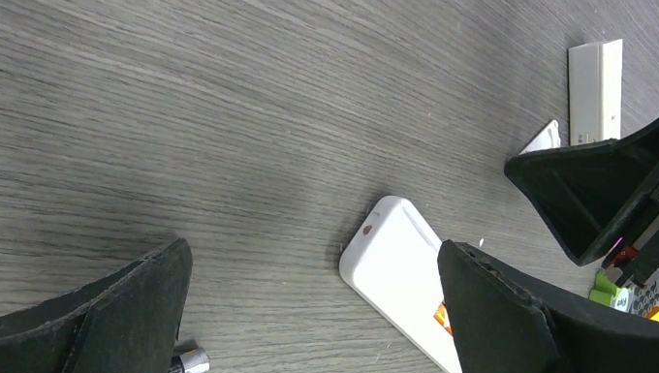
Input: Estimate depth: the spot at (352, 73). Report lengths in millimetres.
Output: 190 mm
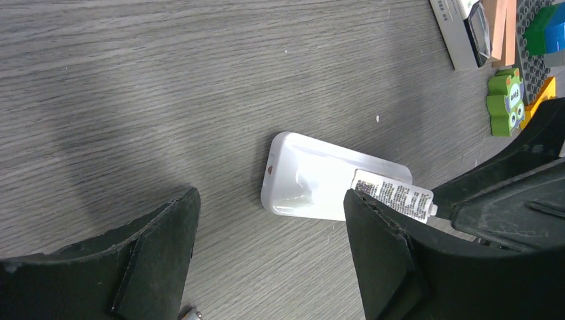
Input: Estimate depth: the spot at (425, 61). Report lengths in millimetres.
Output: 256 mm
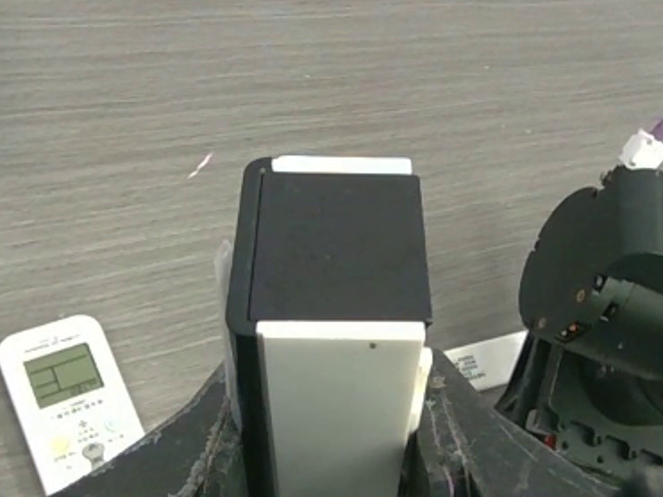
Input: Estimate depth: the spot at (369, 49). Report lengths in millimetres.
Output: 574 mm
